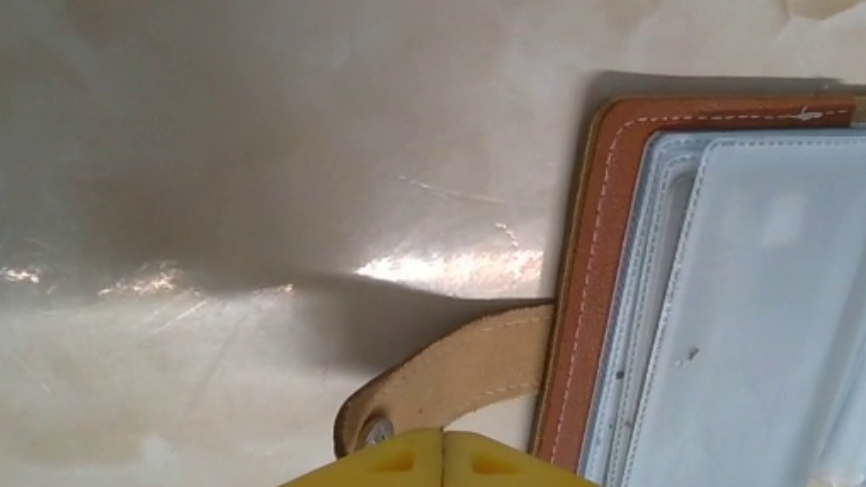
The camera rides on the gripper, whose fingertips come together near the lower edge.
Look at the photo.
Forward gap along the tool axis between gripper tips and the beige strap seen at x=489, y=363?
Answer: 1.5in
